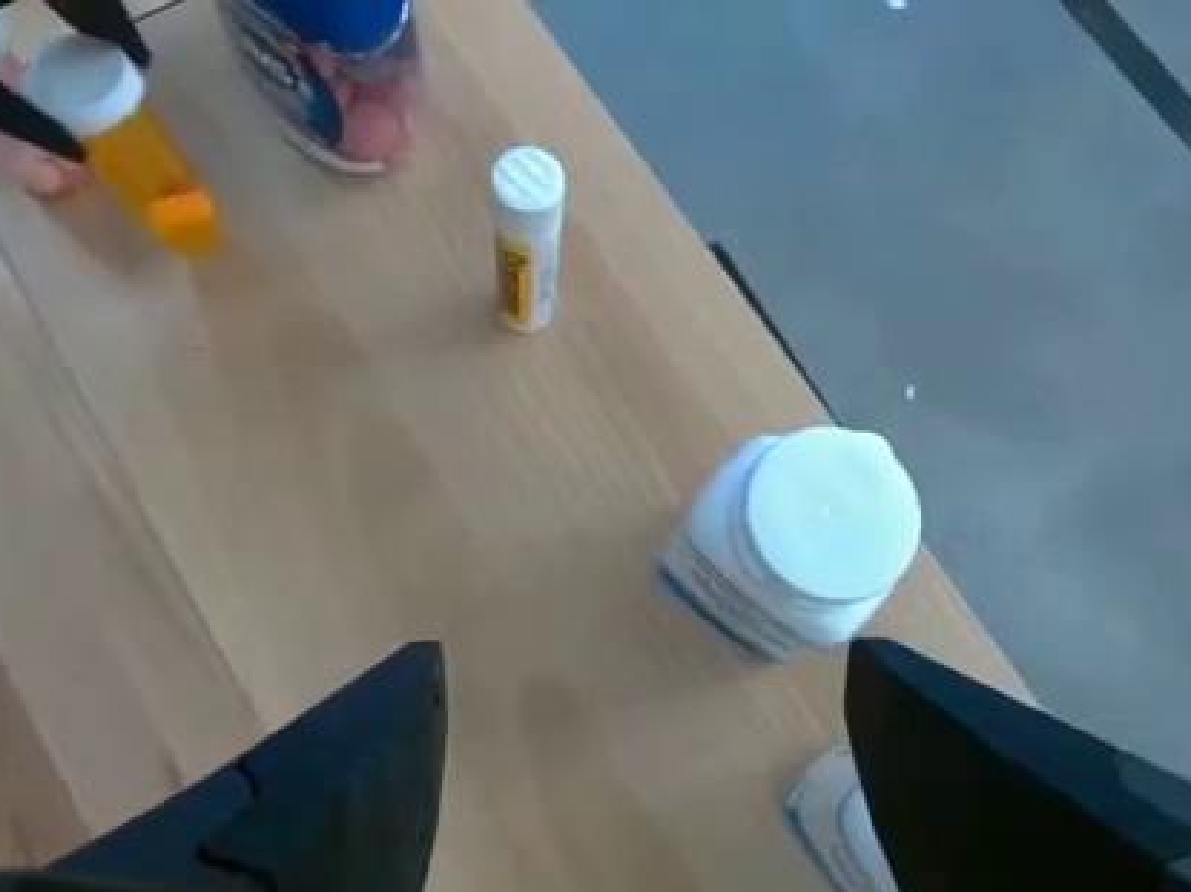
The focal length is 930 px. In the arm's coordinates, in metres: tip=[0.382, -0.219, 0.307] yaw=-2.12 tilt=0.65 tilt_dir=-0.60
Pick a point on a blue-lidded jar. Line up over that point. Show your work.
Blue-lidded jar: at (328, 47)
Going straight down, the gripper lands at: (588, 745)
Gap right in the image ≈ -0.071 m
Gap up in the image ≈ 0.172 m
Image right, in the arm's axes = (cos(yaw), sin(yaw)) = (cos(-2.12), sin(-2.12)) = (-0.522, -0.853)
Image up, in the arm's axes = (-sin(yaw), cos(yaw)) = (0.853, -0.522)
Move = gap right * image right + gap up * image up = -0.071 * (-0.522, -0.853) + 0.172 * (0.853, -0.522) = (0.184, -0.029) m
Goal = tip + move = (0.382, -0.219) + (0.184, -0.029) = (0.566, -0.248) m
Length of the move = sqrt(0.184^2 + (-0.029)^2) = 0.186 m
Lined up before the move (within 0.02 m)? 0.186 >= 0.02, so no
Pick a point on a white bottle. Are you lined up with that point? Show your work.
White bottle: at (793, 546)
Going straight down, the gripper lands at: (588, 745)
Gap right in the image ≈ 0.039 m
Gap up in the image ≈ 0.037 m
Image right, in the arm's axes = (cos(yaw), sin(yaw)) = (cos(-2.12), sin(-2.12)) = (-0.522, -0.853)
Image up, in the arm's axes = (-sin(yaw), cos(yaw)) = (0.853, -0.522)
Move = gap right * image right + gap up * image up = 0.039 * (-0.522, -0.853) + 0.037 * (0.853, -0.522) = (0.011, -0.053) m
Goal = tip + move = (0.382, -0.219) + (0.011, -0.053) = (0.393, -0.272) m
Length of the move = sqrt(0.011^2 + (-0.053)^2) = 0.054 m
Lined up (within 0.02 m)? 0.054 >= 0.02, so no
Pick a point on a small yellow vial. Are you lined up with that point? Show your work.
Small yellow vial: at (84, 84)
Going straight down, the gripper lands at: (588, 745)
Gap right in the image ≈ -0.131 m
Gap up in the image ≈ 0.156 m
Image right, in the arm's axes = (cos(yaw), sin(yaw)) = (cos(-2.12), sin(-2.12)) = (-0.522, -0.853)
Image up, in the arm's axes = (-sin(yaw), cos(yaw)) = (0.853, -0.522)
Move = gap right * image right + gap up * image up = -0.131 * (-0.522, -0.853) + 0.156 * (0.853, -0.522) = (0.201, 0.030) m
Goal = tip + move = (0.382, -0.219) + (0.201, 0.030) = (0.583, -0.189) m
Length of the move = sqrt(0.201^2 + 0.030^2) = 0.203 m
Lined up (within 0.02 m)? 0.203 >= 0.02, so no
